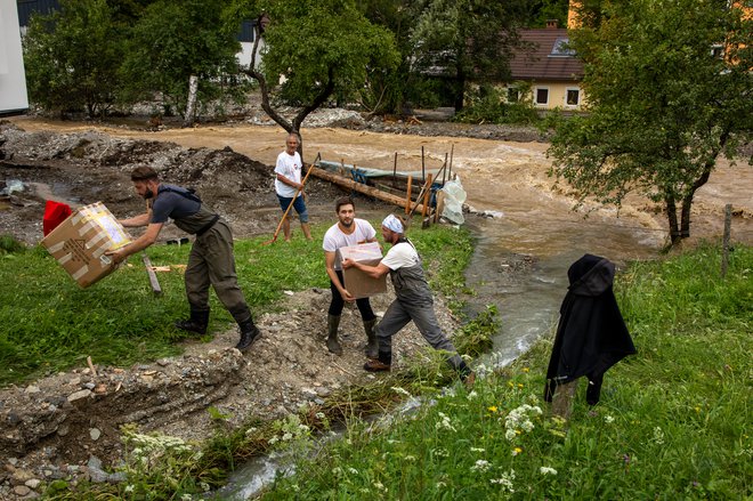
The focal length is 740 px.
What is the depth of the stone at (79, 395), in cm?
664.8
